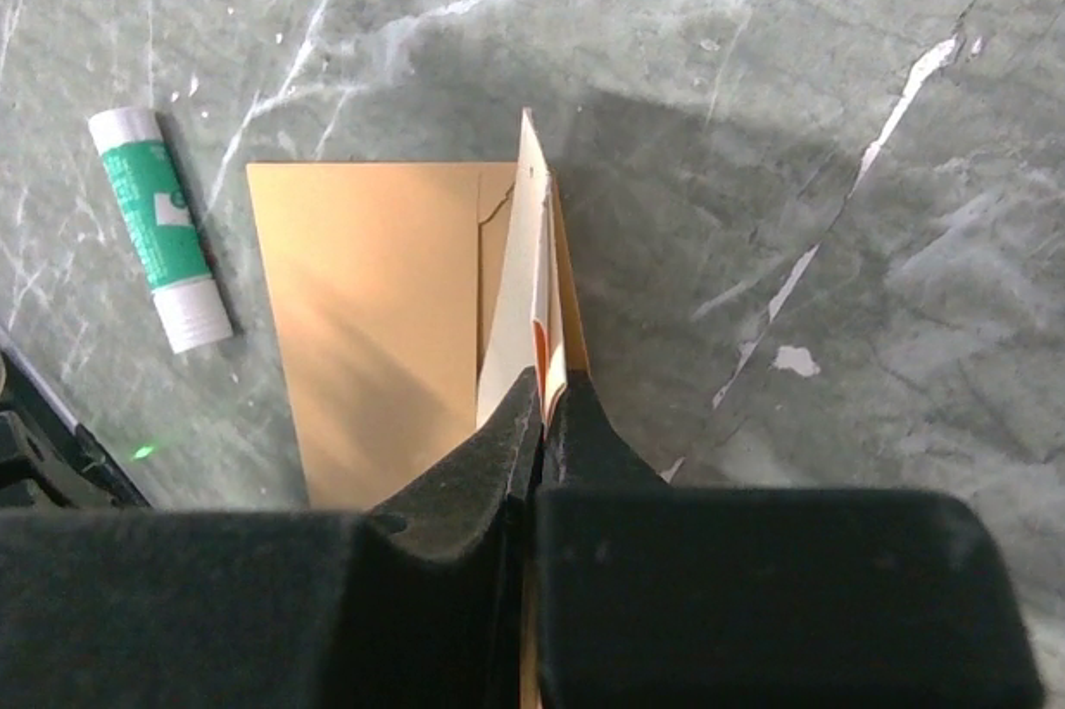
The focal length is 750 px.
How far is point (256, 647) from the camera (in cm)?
3.0
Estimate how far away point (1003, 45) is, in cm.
11.5
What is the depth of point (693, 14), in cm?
14.1
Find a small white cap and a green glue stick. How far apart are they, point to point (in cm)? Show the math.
Small white cap: at (189, 302), depth ≈ 24.9 cm
Green glue stick: at (123, 130), depth ≈ 24.3 cm
Gap across the image ≈ 6.0 cm
Depth gap = 24.9 − 24.3 = 0.6 cm
Straight-line distance = √(gap across the image² + depth gap²) = √(6.0² + 0.6²) = 6.0 cm
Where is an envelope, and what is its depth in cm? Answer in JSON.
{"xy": [418, 268], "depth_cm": 19.9}
